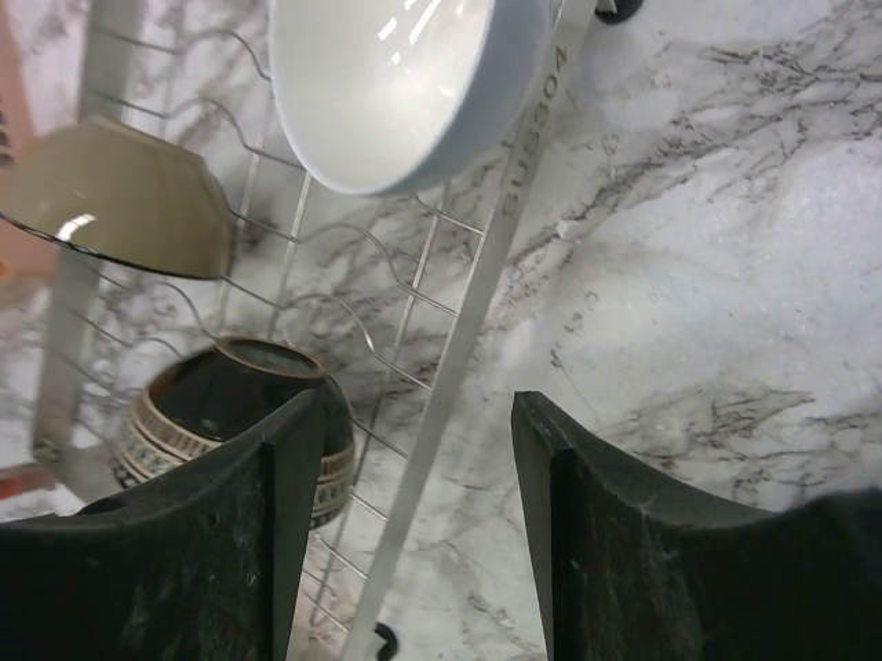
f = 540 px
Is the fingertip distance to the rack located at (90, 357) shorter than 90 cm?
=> Yep.
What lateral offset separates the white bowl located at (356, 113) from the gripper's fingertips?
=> 1.0 in left.
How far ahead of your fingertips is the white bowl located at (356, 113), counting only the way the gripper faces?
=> 4.6 in.
